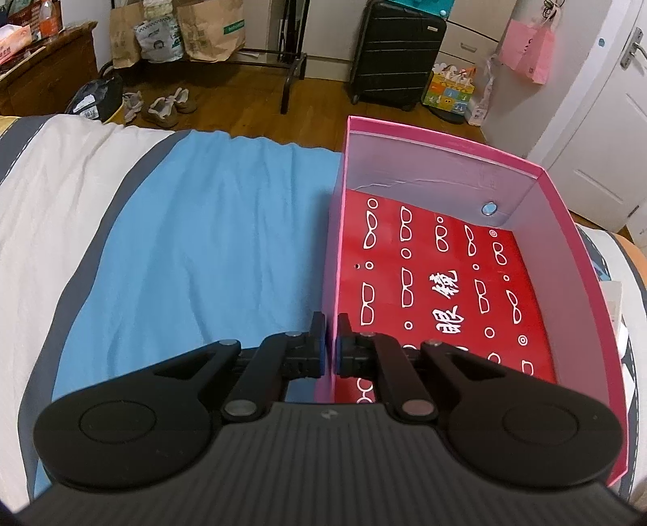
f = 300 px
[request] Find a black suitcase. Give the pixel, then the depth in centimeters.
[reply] [394, 53], 110 cm
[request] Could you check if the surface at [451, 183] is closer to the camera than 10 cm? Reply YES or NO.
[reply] NO
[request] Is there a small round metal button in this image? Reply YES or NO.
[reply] YES
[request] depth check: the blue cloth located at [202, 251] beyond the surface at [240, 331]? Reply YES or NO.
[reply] YES
